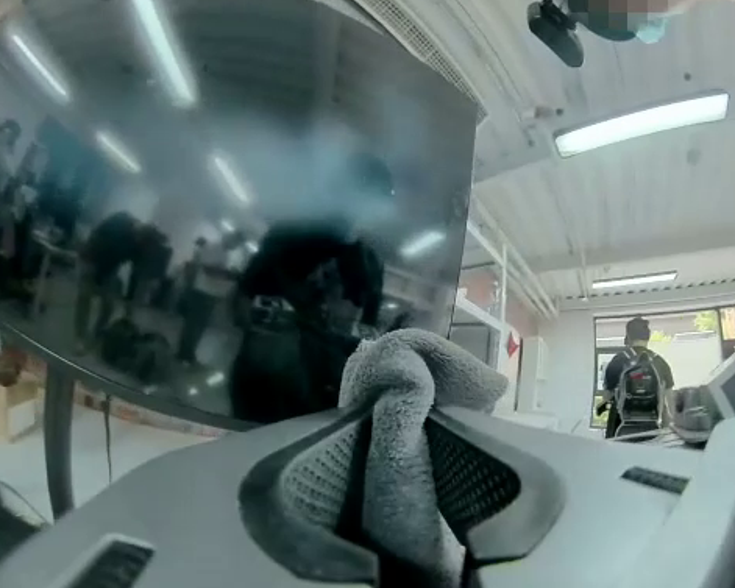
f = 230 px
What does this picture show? It shows a gripper holding a grey cloth up near a big dark screen in a bright indoor space, with a person wearing a backpack in the background.
How far is the cloth at (403, 426) from where the picture was taken, in millimeters? Just the number. 94
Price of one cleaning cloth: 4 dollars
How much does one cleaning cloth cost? 4 dollars
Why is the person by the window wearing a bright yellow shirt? The person's shirt is actually dark, not bright yellow.
Relative to the spot at (186, 311), how far back does the spot at (384, 326) sit, in millimeters? Just the number. 88
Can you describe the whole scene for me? A gripper holds a bunched-up grey cloth in front of a large, glossy dark screen that reflects ceiling lights and dark figures. The room is bright, with a white ceiling and long light fixtures. On the right, someone wearing a backpack stands near a large window, facing away.
Would you say the spot at (326, 99) or the spot at (425, 156) is farther from the camera? spot at (425, 156)
